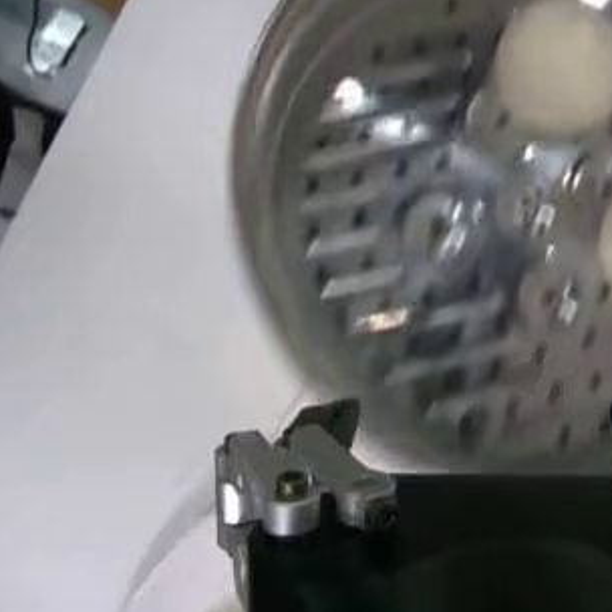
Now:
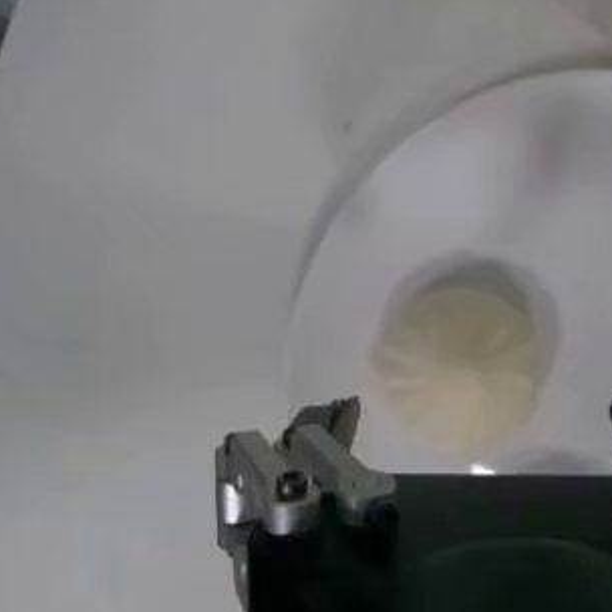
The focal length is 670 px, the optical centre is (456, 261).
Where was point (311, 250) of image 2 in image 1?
[134, 583]
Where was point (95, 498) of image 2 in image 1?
out of view
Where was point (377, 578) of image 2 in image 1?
on the gripper
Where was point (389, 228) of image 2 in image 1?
[194, 574]
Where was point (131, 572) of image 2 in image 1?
out of view
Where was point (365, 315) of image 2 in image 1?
out of view
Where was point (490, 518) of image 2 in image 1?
on the gripper
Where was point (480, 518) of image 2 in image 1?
on the gripper
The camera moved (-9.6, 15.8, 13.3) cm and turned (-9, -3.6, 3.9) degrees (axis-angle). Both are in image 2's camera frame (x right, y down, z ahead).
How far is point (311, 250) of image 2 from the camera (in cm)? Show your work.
Match in image 1: (134, 583)
Lens distortion: small
Corrected for the turn = (134, 583) rotated by (9, 3.6, -3.9) degrees = (219, 473)
Disparity in y = 473 - 250 = 223 px
Pixels from centre = 473 - 261 = 212 px
Depth = (focal length * move down - pixels from centre * move ahead) / disparity = (670 * 15.8 - 212 * 13.3) / 223 = (10586 - 2819.6) / 223 = 7766.4 / 223 = 34.8 cm
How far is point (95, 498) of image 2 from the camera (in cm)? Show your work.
Match in image 1: out of view, so can't triangulate
Depth by eye: about 32.6 cm
